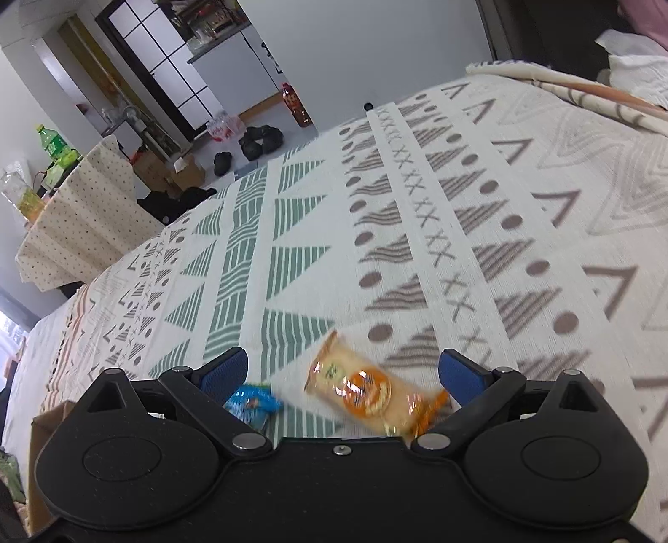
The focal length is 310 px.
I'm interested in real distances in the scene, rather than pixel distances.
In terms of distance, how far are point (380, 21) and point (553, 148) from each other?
1.18m

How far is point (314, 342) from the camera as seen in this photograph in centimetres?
23.4

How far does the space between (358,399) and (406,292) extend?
0.09 metres

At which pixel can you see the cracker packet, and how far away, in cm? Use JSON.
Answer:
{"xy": [367, 389], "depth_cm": 16.9}

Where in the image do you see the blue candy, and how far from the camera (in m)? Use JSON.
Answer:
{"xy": [253, 404], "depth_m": 0.202}

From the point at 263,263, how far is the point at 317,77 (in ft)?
3.92

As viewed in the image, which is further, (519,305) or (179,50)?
(179,50)

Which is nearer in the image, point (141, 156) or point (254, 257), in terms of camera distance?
point (254, 257)

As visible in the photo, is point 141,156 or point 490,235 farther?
point 141,156

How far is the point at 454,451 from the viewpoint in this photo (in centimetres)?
5.2

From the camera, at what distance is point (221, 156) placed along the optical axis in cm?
180.1

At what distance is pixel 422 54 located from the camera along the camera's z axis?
1069 millimetres

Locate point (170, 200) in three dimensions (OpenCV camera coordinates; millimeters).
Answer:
(-834, -362, 1423)

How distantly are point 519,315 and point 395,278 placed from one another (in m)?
0.10

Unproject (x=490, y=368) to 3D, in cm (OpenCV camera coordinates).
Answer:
(9.1, 5.7, 16.2)

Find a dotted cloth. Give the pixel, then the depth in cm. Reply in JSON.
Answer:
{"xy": [84, 216], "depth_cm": 67.4}

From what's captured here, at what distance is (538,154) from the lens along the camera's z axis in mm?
221

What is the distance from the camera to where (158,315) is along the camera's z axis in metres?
0.38

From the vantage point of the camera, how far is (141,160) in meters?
1.65

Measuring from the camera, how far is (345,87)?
1215 millimetres
